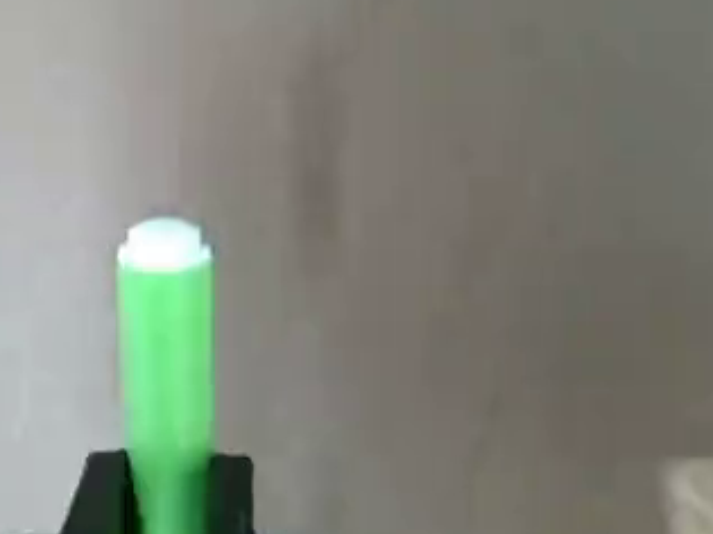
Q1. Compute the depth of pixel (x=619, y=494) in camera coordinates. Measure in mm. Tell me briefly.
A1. Roughly 362 millimeters from the viewpoint.

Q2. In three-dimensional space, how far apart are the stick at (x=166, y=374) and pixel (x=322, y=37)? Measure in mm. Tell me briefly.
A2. 189 millimeters

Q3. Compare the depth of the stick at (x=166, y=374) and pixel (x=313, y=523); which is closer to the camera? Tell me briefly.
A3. It's the stick at (x=166, y=374).

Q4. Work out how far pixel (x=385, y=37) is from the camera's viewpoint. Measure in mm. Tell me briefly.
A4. Depth: 310 millimeters.

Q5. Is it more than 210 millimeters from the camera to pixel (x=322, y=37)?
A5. Yes

